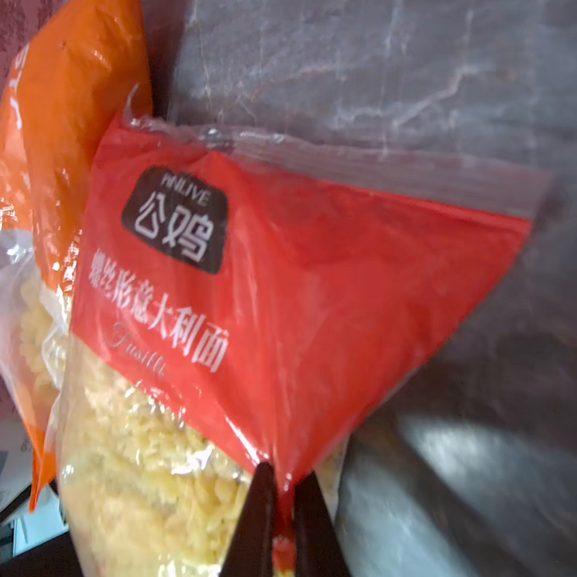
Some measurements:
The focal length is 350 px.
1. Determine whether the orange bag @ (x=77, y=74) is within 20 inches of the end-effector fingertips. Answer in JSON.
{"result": true}
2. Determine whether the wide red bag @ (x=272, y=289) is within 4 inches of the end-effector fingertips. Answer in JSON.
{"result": true}
